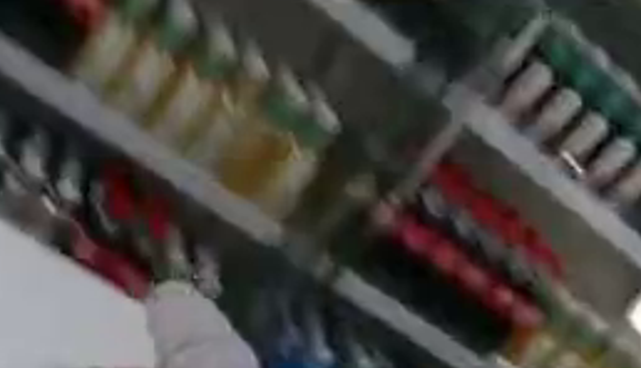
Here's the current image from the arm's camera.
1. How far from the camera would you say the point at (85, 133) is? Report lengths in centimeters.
144.7 cm
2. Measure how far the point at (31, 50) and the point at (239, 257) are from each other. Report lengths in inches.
20.5 in
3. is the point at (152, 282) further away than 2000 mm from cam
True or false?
false
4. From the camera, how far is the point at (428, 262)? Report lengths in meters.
1.522 m
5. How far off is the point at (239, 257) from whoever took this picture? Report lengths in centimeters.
149.3 cm
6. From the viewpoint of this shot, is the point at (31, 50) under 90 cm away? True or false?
false
